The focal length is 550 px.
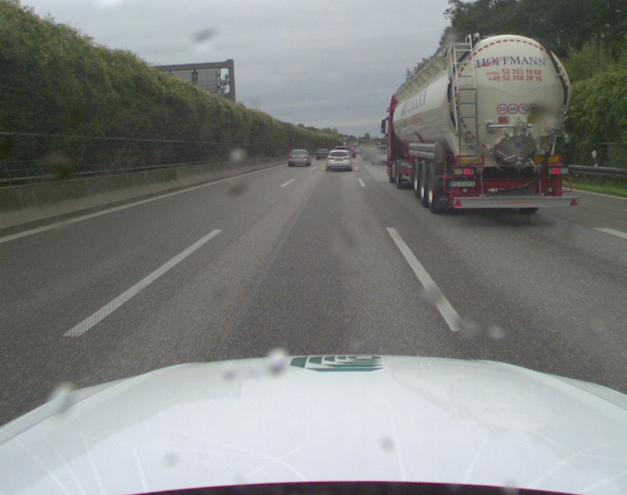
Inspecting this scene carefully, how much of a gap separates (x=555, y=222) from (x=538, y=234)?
160 centimetres

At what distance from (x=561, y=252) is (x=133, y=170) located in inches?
582

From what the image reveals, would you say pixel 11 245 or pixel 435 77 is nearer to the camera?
pixel 11 245

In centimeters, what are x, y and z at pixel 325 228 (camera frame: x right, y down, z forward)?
(25, -39, 1071)

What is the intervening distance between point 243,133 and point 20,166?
2597 cm

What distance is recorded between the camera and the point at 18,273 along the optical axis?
7305 mm

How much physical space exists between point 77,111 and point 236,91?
27.3 m

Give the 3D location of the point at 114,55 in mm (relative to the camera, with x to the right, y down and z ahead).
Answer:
(-6452, -6121, 17298)

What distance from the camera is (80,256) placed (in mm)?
8419

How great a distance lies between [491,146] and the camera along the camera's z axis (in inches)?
369

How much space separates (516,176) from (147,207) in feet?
31.2

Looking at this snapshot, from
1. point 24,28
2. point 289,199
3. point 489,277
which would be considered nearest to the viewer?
point 489,277

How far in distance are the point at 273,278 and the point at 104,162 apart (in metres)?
11.9

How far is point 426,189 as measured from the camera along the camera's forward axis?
1374 cm

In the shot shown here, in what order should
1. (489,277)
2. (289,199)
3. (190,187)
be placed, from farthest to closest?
(190,187)
(289,199)
(489,277)

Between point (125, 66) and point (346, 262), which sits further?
point (125, 66)

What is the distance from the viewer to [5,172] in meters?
12.0

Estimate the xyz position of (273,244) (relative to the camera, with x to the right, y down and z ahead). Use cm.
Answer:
(-64, -9, 917)

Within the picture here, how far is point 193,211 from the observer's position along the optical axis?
556 inches

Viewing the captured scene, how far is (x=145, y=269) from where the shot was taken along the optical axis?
7.34m

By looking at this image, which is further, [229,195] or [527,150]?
[229,195]

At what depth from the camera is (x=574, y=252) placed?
26.2ft

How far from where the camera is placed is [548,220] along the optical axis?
11.4m
